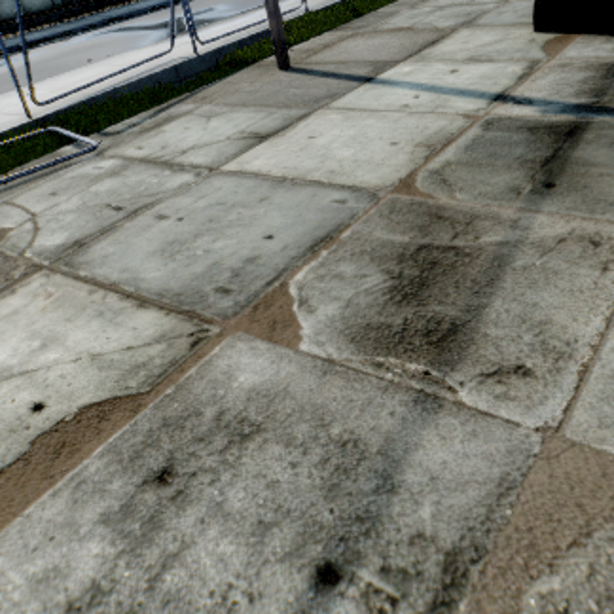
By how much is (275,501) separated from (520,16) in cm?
971

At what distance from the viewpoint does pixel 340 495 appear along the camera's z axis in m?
2.59

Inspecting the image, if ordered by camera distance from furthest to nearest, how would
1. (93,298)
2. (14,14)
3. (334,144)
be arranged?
(14,14)
(334,144)
(93,298)

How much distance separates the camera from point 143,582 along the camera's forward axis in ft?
8.00

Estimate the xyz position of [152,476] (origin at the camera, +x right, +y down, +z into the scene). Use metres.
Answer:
(-0.71, 0.77, 2.87)

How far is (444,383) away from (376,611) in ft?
3.79

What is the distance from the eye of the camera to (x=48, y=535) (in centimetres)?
271

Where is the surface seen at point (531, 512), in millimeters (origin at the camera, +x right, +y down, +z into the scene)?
(857, 772, 2366)

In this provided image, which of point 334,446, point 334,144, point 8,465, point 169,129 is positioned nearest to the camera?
point 334,446

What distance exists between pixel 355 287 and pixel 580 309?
52.0 inches

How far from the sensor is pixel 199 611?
2.30 metres

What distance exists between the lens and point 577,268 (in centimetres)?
360

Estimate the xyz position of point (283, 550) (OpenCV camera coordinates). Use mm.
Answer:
(-88, 933, 2435)

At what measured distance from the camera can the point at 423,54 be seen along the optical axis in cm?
862

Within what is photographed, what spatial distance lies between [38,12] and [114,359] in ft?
76.9

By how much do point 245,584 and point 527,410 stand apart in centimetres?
142

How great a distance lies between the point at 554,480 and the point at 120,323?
109 inches

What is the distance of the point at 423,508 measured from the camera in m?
2.47

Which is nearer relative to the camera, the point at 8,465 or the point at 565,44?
the point at 8,465

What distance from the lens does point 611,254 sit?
3644 mm

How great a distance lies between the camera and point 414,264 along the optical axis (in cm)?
396

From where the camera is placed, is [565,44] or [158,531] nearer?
[158,531]
